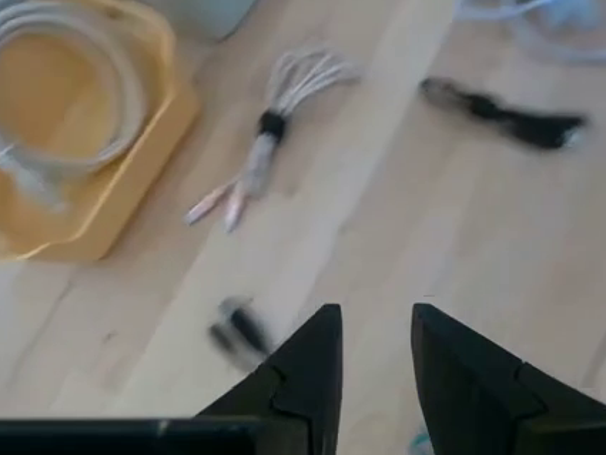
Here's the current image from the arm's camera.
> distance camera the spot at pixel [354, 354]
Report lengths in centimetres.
31.7 centimetres
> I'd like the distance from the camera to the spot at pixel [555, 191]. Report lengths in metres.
0.311 metres
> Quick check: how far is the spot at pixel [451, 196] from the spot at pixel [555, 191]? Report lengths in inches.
2.8 inches
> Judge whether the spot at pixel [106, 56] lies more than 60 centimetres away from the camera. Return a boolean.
false
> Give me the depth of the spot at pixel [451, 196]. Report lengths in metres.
0.329 metres
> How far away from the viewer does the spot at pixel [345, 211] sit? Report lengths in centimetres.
34.7 centimetres
